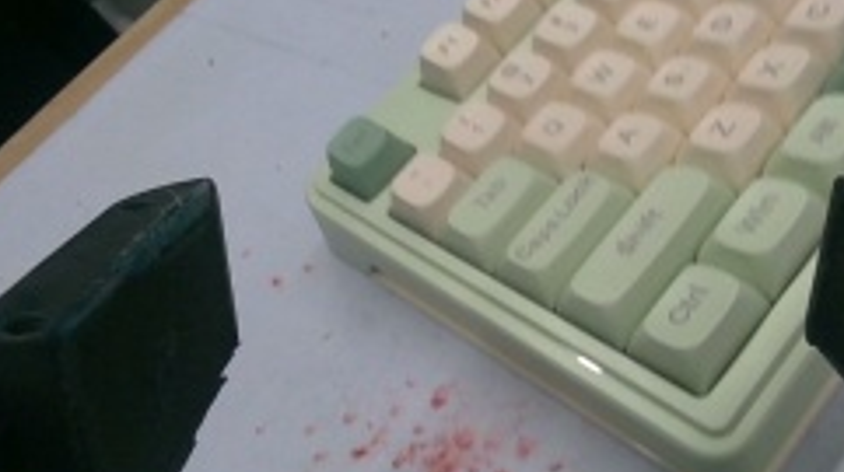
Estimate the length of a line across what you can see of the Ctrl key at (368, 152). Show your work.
Actual size: about 1.8 cm
Opposite edges: (347, 187), (384, 127)
Size in pixels = sqrt((384 - 347)^2 + (187 - 127)^2) = 70 px
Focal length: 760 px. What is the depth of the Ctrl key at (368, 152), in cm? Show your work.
Depth = focal length * actual size / size in pixels = 760 * 1.8 / 70 = 19.5 cm
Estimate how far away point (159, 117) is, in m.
0.351
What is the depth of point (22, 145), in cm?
44.1
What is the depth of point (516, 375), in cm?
18.4
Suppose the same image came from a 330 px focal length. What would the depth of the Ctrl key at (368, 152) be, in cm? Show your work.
Depth = focal length * actual size / size in pixels = 330 * 1.8 / 70 = 8.5 cm
